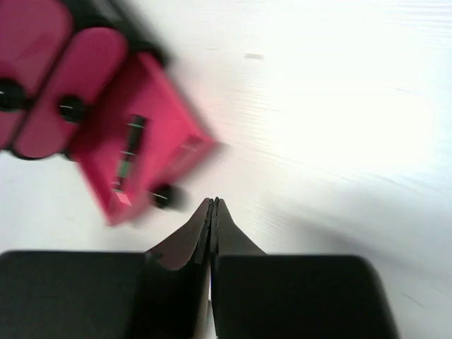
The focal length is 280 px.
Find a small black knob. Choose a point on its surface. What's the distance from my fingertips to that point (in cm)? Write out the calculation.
Where the fingertips would meet: pixel (214, 204), depth ≈ 14.9 cm
Small black knob: pixel (11, 91), depth ≈ 24.8 cm
Forward = object depth - fingertip depth = 24.8 - 14.9 = 9.9 cm
Right of the fingertips ≈ -18.8 cm
Down from the fingertips ≈ -9.1 cm
Distance = √(forward² + right² + down²) = √(9.9² + (-18.8)² + (-9.1)²) = 23.1 cm
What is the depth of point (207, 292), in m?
0.050
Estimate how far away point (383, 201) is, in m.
0.234
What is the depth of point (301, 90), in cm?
26.7
